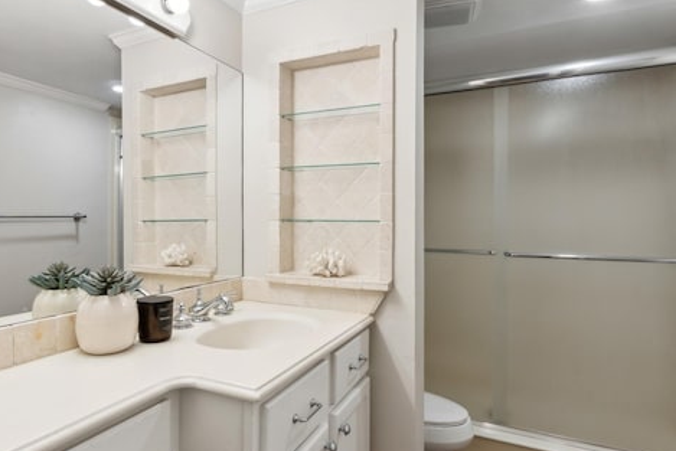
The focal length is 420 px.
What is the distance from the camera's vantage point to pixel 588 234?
8.38 feet

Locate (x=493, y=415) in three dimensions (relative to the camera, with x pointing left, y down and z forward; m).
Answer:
(-0.92, 1.15, 2.63)

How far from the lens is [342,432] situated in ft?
4.35

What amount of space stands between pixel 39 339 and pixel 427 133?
2.46 m

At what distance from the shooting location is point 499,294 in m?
2.69

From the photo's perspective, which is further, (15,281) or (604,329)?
(604,329)

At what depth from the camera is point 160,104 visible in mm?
1502

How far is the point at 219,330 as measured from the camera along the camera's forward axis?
1.43 meters

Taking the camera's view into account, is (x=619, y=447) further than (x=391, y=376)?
Yes

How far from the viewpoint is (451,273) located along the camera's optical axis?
2.78m

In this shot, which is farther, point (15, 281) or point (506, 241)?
point (506, 241)

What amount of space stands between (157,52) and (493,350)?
97.2 inches

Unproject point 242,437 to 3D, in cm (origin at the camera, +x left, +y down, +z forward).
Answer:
(21, 46, 89)

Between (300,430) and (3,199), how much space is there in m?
0.99

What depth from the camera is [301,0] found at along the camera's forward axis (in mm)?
1761

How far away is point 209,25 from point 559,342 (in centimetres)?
254

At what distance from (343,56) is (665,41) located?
193 centimetres

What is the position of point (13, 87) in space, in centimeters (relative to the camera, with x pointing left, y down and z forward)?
(87, -37, 103)

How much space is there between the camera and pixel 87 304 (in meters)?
1.06

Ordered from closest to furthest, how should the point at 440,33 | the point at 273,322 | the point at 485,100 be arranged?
1. the point at 273,322
2. the point at 440,33
3. the point at 485,100

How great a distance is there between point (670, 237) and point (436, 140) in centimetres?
134

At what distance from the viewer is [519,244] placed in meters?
2.66

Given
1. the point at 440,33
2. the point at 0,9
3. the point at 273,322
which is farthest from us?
the point at 440,33
